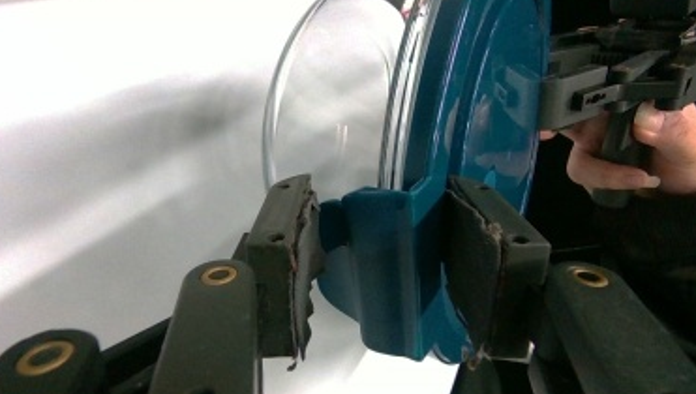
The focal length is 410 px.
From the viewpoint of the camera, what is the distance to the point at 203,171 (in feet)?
0.632

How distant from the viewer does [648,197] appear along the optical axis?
312 mm

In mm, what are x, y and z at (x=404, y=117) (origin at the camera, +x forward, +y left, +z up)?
(96, -13, 19)

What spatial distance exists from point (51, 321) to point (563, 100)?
0.219 metres

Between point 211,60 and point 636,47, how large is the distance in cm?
23.4

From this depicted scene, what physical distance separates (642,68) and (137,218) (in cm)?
23.9

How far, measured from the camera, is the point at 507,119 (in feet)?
0.555

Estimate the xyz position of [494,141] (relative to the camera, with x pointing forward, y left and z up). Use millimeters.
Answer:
(165, -59, 22)

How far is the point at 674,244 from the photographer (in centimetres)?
31.9

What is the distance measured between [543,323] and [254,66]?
0.224m

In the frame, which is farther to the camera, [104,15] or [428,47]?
[104,15]

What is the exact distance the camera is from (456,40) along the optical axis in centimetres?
9.3

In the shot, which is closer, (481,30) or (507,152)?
(481,30)

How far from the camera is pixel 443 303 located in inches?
4.38

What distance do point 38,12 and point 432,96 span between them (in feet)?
0.612

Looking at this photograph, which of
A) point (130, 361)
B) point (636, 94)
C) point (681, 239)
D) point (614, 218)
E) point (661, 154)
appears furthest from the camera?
point (614, 218)

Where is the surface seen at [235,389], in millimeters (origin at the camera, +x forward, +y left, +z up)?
(47, 13, -22)

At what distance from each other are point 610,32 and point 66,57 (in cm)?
28.3

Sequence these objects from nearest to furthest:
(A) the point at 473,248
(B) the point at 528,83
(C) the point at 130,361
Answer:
(C) the point at 130,361 < (A) the point at 473,248 < (B) the point at 528,83

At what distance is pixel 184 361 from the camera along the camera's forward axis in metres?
0.051

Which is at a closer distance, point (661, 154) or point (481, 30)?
point (481, 30)

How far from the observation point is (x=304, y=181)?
0.103 metres

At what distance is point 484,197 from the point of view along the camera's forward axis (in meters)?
0.091
